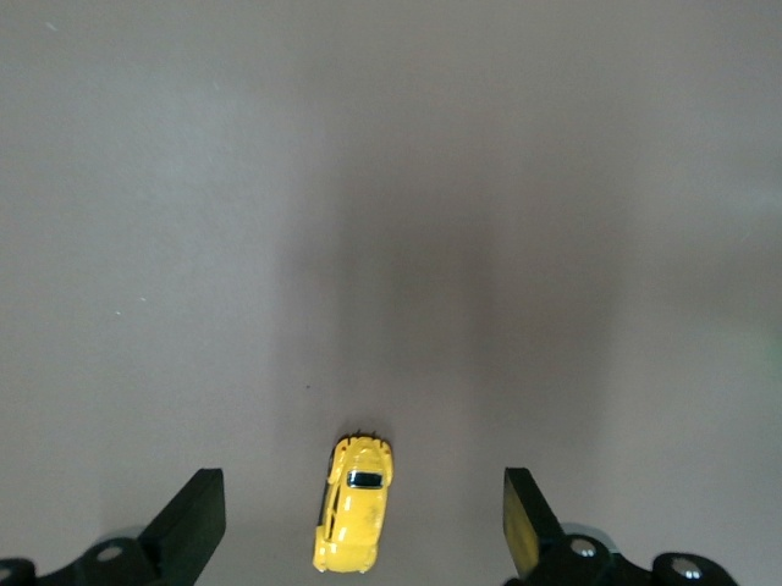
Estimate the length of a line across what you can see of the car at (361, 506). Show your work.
Real size ≈ 4.4 cm
Edge pixels: (324, 499), (385, 511)
Size in the image = √((385 - 324)² + (511 - 499)²) = 62 px
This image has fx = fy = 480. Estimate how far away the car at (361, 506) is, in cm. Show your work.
Depth = focal length · real size / size in the image = 480 · 4.4 / 62 = 34.1 cm
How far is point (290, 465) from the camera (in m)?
0.337
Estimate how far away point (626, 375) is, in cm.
38.4
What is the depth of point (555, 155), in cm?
34.1
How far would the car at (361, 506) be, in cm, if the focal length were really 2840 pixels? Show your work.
Depth = focal length · real size / size in the image = 2840 · 4.4 / 62 = 201.5 cm
